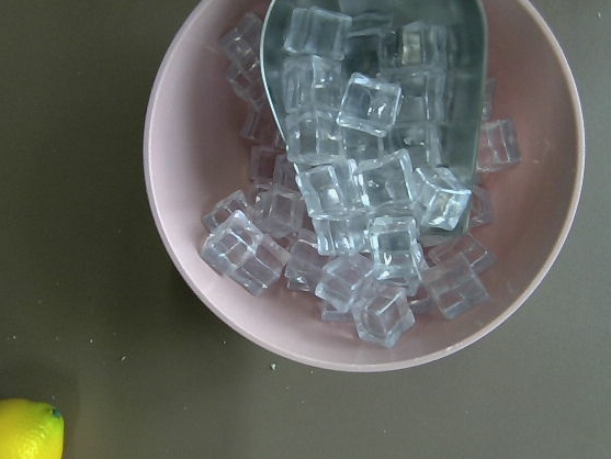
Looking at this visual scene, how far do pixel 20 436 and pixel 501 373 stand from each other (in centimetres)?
29.4

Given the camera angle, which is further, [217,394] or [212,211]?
[217,394]

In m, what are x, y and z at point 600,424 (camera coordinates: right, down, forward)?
(0.191, 0.126, 0.331)

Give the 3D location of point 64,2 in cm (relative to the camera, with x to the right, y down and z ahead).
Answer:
(-15.7, -14.7, 32.5)

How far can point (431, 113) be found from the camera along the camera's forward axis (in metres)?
0.241

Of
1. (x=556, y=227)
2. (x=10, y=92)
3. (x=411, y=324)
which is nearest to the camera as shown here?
(x=556, y=227)

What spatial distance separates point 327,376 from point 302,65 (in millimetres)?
195

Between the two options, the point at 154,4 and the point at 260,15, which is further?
the point at 154,4

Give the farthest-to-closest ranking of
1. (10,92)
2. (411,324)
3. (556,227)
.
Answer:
(10,92) → (411,324) → (556,227)

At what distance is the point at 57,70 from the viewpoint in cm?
32.6

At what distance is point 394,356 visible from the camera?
242mm

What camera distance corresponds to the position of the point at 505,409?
1.086 feet

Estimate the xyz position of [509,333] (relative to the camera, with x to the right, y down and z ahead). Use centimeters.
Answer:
(13.1, 6.7, 33.0)

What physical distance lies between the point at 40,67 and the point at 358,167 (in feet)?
0.748

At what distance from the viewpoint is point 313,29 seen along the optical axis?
0.780ft

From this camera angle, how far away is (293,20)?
0.236 m

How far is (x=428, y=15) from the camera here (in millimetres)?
233

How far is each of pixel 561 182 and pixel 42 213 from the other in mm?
305

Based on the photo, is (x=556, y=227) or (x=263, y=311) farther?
(x=263, y=311)

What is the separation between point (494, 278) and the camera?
25.8 cm

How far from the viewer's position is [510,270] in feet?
0.829

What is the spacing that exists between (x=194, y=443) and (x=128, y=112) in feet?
0.722

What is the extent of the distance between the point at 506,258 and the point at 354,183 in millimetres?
89
